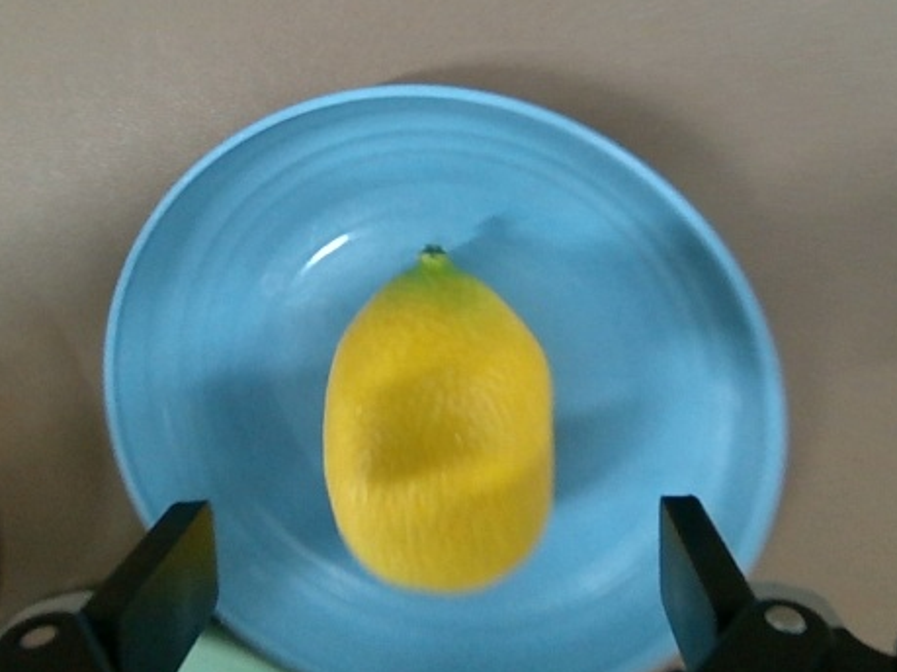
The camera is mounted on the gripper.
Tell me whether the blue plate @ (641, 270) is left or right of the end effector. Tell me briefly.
Easy: right.
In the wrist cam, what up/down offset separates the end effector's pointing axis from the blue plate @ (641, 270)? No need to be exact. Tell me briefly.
I'd say 43 millimetres up.
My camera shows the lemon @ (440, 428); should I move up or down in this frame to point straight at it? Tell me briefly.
Move the hand up.
